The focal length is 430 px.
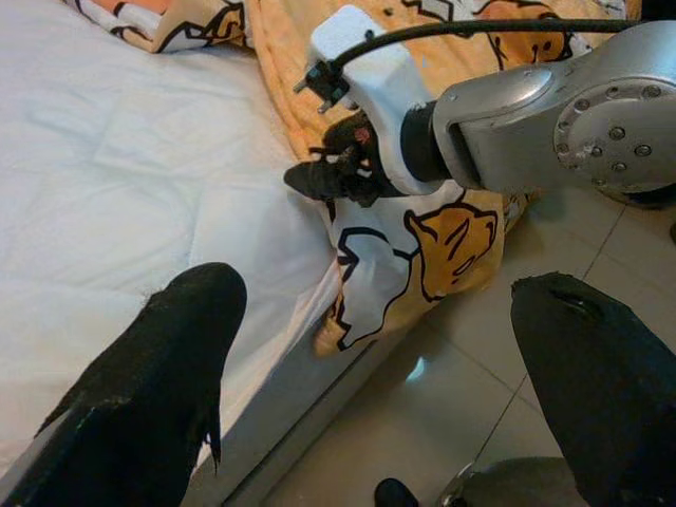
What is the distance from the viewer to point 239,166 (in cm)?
34.9

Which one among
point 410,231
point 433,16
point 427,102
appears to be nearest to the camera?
point 427,102

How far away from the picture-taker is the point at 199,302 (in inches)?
3.16

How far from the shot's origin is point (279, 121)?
1.245 ft

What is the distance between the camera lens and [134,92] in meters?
0.382

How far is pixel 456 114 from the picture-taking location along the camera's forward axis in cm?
21.2

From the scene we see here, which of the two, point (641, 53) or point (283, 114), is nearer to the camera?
point (641, 53)

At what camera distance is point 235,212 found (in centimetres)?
32.6

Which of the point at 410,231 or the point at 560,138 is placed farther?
the point at 410,231

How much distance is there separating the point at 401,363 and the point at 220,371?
33.21 inches

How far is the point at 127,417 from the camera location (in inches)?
2.28

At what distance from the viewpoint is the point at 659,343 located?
0.068 meters

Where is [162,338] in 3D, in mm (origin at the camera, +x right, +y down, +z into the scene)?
(-29, 13, 68)

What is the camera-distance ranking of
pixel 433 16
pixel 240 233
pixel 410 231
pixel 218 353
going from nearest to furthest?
pixel 218 353 → pixel 240 233 → pixel 410 231 → pixel 433 16

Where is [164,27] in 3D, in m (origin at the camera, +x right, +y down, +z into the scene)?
(-0.165, -0.213, 0.397)

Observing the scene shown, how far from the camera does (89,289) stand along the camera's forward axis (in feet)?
0.901

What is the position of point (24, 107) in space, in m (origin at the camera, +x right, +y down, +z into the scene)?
(-0.264, -0.125, 0.355)

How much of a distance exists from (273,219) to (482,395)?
0.710 meters

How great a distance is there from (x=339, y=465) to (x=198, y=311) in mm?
803

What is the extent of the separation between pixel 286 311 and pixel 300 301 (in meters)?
0.013

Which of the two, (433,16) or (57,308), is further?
(433,16)

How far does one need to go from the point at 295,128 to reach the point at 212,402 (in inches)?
12.20

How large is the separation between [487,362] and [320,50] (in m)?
0.829
